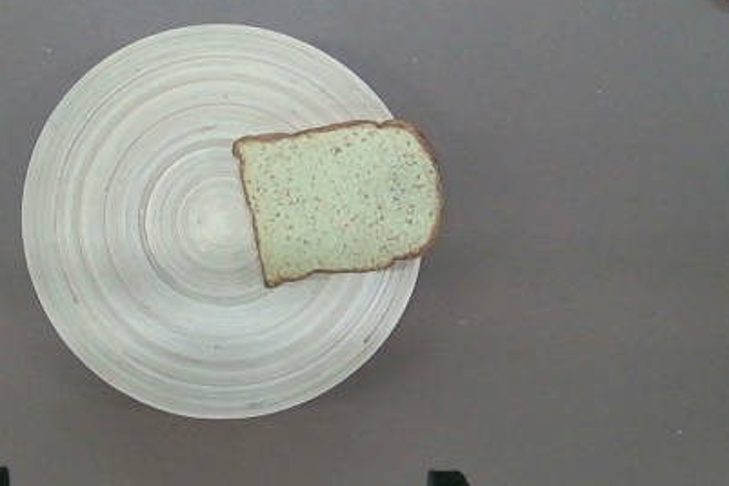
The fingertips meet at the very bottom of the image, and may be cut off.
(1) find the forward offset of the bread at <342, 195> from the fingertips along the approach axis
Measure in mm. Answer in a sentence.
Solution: Along the gripper's pointing direction, the bread at <342, 195> lies ahead of the fingertips by 350mm.
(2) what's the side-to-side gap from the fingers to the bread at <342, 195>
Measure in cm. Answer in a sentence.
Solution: Seen from the wrist camera, the bread at <342, 195> is offset from the fingertips by 6.5cm to the right.
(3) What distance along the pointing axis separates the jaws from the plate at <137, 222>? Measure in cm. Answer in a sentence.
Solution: The fingertips would draw level with the plate at <137, 222> after a forward move of 38.8cm.
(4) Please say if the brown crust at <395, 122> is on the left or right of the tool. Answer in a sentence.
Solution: In this image, the brown crust at <395, 122> sits on the gripper's right.
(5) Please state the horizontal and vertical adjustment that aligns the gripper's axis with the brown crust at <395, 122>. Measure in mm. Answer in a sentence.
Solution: The in-plane displacement from the gripper axis to the brown crust at <395, 122> amounts to 100mm to the right and 99mm up.
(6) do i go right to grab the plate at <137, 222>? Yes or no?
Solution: No
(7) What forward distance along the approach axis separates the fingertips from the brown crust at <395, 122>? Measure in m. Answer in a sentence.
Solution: In the pointing direction, the distance still to close between the jaws and the brown crust at <395, 122> is 0.335m.
